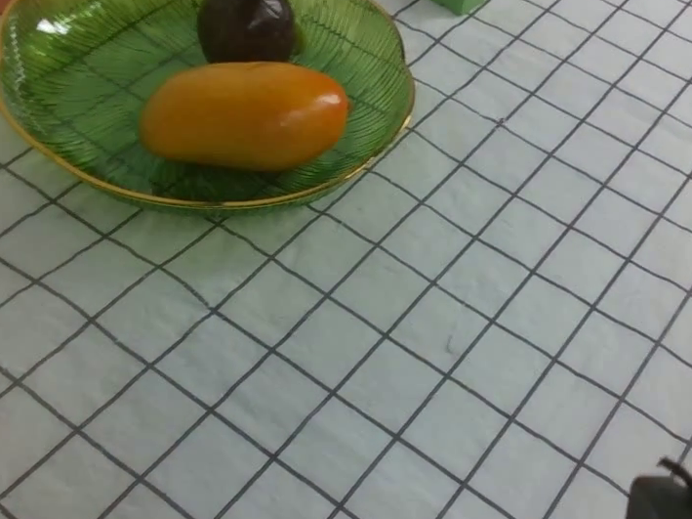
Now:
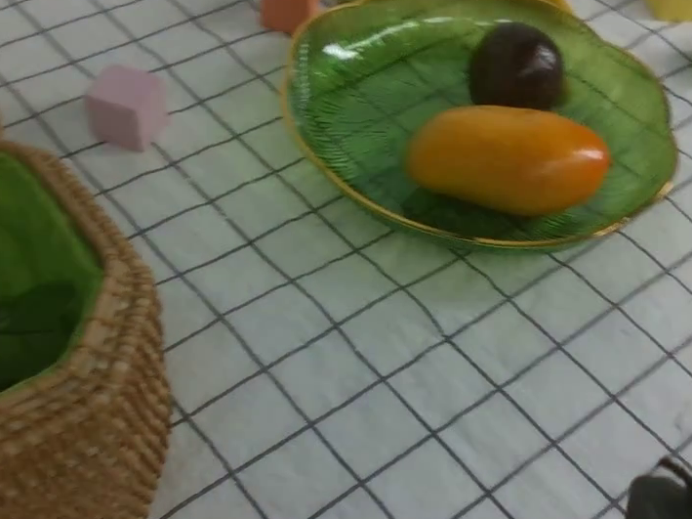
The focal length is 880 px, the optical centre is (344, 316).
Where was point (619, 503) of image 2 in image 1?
[402, 440]
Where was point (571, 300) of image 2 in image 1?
[333, 247]
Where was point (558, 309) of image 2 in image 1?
[322, 258]
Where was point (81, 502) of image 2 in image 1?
out of view
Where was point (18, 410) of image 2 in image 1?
out of view
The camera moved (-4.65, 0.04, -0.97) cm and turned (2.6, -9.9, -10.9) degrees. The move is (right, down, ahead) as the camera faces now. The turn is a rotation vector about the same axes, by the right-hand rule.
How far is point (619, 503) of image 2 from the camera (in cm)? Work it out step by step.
Match in image 1: (402, 440)
Lens distortion: small
Corrected for the turn = (402, 440) rotated by (-2.6, 9.9, 10.9) degrees = (529, 508)
Disparity in x = 529 - 619 = -90 px
Pixels from centre = 529 - 344 = 185 px
Depth = (focal length * move right - pixels from centre * move ahead) / disparity = (880 * (-4.65) - 185 * (-0.97)) / (-90) = (-4092 - (-179.45)) / (-90) = -3912.55 / (-90) = 43.5 cm
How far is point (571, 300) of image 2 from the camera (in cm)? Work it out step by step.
Match in image 1: (333, 247)
Lens distortion: small
Corrected for the turn = (333, 247) rotated by (-2.6, 9.9, 10.9) degrees = (495, 300)
Disparity in x = 495 - 571 = -76 px
Pixels from centre = 495 - 344 = 151 px
Depth = (focal length * move right - pixels from centre * move ahead) / disparity = (880 * (-4.65) - 151 * (-0.97)) / (-76) = (-4092 - (-146.47)) / (-76) = -3945.53 / (-76) = 51.9 cm
